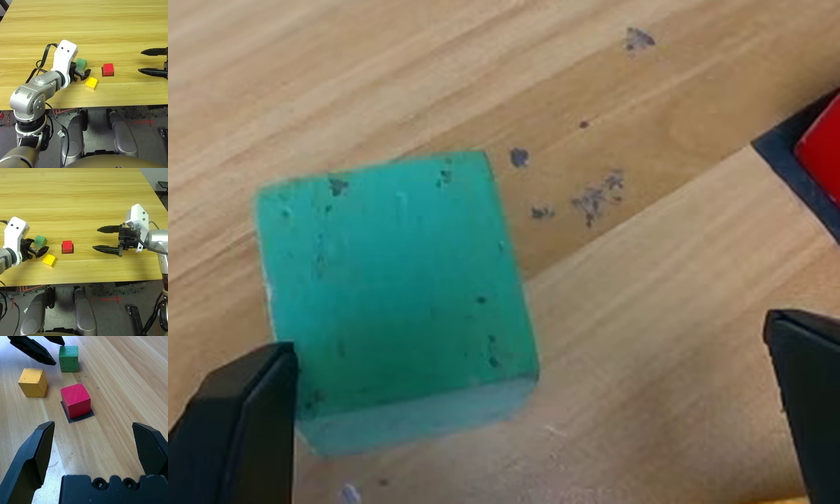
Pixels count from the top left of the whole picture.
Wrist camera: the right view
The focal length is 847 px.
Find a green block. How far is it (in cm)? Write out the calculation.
Pixel: (397, 296)
Endpoints: (271, 326), (519, 276)
Span in pixels = sqrt((519 - 271)^2 + (326 - 276)^2) = 253 px
Actual span ≈ 4.0 cm
Distance from the camera = focal length * actual span / span in pixels = 847 * 4.0 / 253 = 13.4 cm
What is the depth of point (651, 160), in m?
0.185
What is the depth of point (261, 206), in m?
0.139
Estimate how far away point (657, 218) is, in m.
0.181
